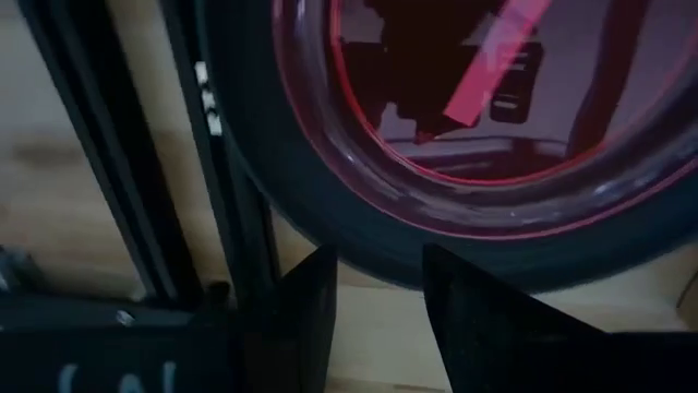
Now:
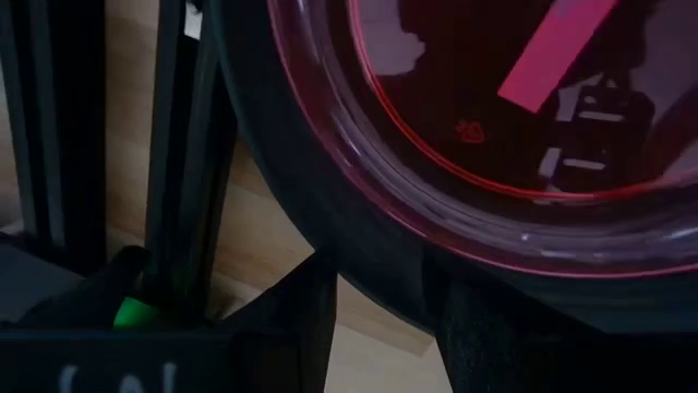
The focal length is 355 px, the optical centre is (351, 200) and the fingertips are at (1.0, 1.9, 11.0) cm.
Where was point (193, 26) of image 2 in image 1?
[215, 128]
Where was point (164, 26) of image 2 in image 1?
[196, 129]
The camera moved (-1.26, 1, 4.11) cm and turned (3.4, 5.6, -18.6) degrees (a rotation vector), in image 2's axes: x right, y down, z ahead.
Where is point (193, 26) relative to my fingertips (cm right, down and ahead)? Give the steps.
In image 1: (215, 128)
Lens distortion: small
With the camera's turn undone = (215, 128) rotated by (-3.4, -5.6, 18.6) degrees = (204, 101)
Disparity in y = 101 - 26 = 75 px
Pixels from centre = 101 - 200 = -99 px
Depth = (focal length * move down - pixels from centre * move ahead) / disparity = (355 * 1 - (-99) * 4.11) / 75 = (355 - (-406.89)) / 75 = 761.89 / 75 = 10.2 cm
Right of the camera = (x - centre x) * depth / focal length = (193 - 351) * 10.2 / 355 = -4.5 cm
Down from the camera = (y - centre y) * depth / focal length = (26 - 200) * 10.2 / 355 = -5.0 cm
Offset = (right, down, depth) - fingertips = (-4.5, -5.0, 10.2) - (1.0, 1.9, 11.0) = (-5.5, -6.9, -0.8) cm
Would closing now pinch that exact spot? no
